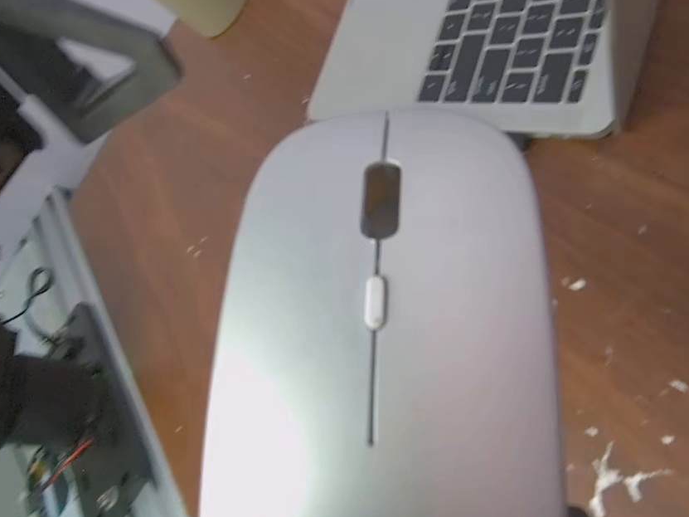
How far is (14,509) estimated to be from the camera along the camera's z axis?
507mm

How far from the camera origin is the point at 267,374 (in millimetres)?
87

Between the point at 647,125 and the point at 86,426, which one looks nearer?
the point at 647,125

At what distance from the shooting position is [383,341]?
84 mm

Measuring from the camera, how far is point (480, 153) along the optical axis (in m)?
0.10

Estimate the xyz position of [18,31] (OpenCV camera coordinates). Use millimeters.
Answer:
(-104, -68, 177)

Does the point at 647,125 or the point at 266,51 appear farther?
the point at 266,51

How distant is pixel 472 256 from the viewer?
8.8cm

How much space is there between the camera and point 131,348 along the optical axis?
0.46m

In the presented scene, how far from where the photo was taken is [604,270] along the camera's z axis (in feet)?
0.79

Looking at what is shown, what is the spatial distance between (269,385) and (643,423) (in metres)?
0.19

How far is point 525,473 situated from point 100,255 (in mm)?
538

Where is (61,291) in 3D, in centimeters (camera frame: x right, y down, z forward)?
(-27.8, 2.9, 55.7)

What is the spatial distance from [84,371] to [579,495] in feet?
1.16

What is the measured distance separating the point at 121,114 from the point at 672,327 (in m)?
0.22

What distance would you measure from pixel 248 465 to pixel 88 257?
0.54 meters

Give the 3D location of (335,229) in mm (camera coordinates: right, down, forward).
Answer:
(-1, -5, 92)

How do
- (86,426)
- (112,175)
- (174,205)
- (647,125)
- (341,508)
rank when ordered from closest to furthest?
(341,508) < (647,125) < (86,426) < (174,205) < (112,175)

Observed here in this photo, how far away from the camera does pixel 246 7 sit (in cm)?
51.1

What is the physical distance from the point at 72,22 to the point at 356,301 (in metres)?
0.13

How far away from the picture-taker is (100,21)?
16.1cm

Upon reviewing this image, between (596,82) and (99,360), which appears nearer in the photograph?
(596,82)

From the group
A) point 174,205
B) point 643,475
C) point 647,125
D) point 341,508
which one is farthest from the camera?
point 174,205
